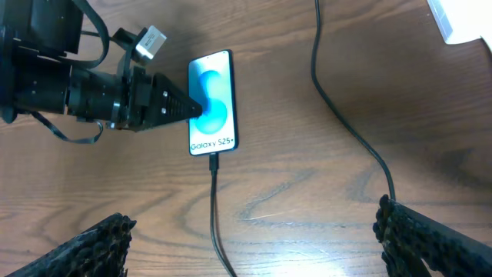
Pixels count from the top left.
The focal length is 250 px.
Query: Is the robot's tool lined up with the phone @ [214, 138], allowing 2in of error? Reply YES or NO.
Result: NO
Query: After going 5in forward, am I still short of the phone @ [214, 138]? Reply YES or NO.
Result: YES
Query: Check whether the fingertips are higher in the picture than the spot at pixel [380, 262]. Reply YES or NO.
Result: YES
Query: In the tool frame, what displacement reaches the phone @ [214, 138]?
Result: left 1.7in, then down 3.1in, then forward 9.8in
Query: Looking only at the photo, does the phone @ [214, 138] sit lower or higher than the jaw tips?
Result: higher
